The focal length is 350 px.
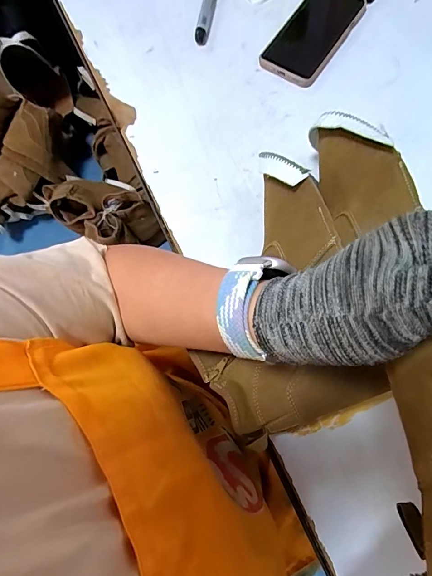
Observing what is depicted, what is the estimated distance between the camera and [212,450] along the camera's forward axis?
0.329 m

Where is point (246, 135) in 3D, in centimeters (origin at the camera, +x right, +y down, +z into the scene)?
(4.1, -18.6, 46.7)

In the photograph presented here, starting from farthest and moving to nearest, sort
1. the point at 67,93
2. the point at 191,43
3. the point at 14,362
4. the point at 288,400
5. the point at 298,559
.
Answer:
the point at 67,93
the point at 191,43
the point at 298,559
the point at 288,400
the point at 14,362

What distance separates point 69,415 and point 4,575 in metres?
0.074

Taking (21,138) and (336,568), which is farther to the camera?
(21,138)

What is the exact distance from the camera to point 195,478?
0.243 m

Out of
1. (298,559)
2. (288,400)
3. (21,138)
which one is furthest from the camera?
(21,138)

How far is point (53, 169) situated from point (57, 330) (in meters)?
1.164

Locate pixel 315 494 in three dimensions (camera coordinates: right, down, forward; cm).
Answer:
(9.6, 19.9, 31.2)

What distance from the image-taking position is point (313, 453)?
327mm

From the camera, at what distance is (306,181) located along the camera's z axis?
0.320 metres

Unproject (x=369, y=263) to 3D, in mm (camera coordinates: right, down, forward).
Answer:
(66, -10, 148)

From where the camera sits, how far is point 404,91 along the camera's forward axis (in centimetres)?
48.0

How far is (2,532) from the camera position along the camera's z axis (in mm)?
145

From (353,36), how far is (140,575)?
637 millimetres

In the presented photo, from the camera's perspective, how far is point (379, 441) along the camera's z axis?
321 millimetres

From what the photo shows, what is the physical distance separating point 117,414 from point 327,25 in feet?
2.277

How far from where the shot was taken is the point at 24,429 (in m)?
0.177

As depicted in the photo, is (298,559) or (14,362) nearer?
(14,362)

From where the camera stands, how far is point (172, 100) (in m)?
0.506

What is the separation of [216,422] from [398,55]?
53.8 cm

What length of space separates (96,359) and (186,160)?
0.295 meters

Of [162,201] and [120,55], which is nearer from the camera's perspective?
[162,201]
